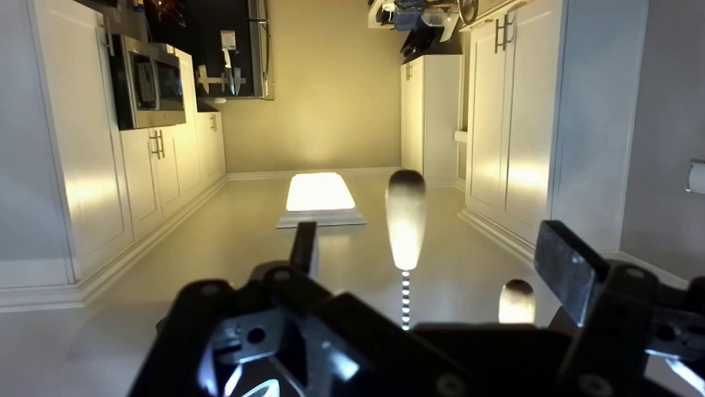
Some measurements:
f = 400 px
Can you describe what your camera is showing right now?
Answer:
I see an upside-down view of a kitchen with pale cabinets and glowing lights on the ceiling, with my dark gripper along the bottom edge.
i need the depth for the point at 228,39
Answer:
about 3.17 m
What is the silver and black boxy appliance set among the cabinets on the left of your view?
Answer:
A microwave
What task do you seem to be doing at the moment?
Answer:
No clear task is visible
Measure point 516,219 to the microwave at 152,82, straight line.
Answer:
about 2.01 m
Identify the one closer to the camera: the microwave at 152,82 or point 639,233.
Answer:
point 639,233
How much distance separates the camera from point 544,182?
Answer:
about 1.83 m
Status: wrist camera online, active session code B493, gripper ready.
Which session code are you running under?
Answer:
The active session code is B493.
